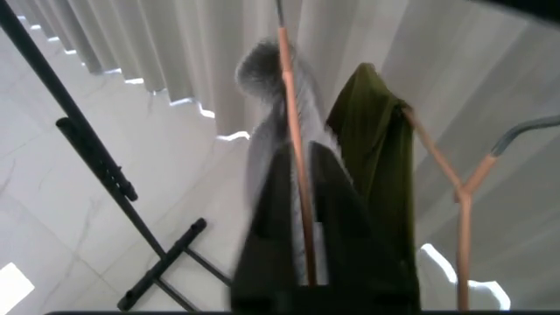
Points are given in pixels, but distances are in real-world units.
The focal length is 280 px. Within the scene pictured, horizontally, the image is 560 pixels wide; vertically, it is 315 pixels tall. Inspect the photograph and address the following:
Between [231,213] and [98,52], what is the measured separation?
1.25m

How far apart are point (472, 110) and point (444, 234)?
54.8 centimetres

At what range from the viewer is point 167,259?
3.478 feet

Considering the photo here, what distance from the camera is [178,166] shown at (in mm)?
1355

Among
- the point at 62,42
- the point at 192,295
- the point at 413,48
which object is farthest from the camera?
the point at 62,42

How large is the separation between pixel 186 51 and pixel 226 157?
1.753 ft

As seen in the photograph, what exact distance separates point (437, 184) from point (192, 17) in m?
1.08

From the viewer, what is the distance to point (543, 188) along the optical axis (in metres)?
0.72

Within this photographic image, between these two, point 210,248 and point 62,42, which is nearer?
point 210,248

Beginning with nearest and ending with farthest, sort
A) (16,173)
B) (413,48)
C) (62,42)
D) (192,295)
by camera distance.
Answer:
(413,48) → (192,295) → (16,173) → (62,42)

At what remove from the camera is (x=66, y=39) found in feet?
5.62

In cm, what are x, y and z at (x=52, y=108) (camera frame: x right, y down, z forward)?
(-121.7, -25.6, 150.5)

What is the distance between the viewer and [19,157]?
1298mm

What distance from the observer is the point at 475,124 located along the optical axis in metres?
0.71

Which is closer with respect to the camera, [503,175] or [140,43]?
[503,175]

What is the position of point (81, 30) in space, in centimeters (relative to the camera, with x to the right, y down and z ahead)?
(-107.6, -69.1, 152.7)

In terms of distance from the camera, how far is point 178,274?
1.06 meters

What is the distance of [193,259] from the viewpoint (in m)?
1.10

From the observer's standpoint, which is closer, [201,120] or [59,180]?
[59,180]

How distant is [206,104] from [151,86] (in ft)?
1.25

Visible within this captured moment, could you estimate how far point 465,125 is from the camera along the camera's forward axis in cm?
72.7

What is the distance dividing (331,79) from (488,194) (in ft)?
1.90

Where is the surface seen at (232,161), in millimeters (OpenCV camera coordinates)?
(-228, 24, 1401)
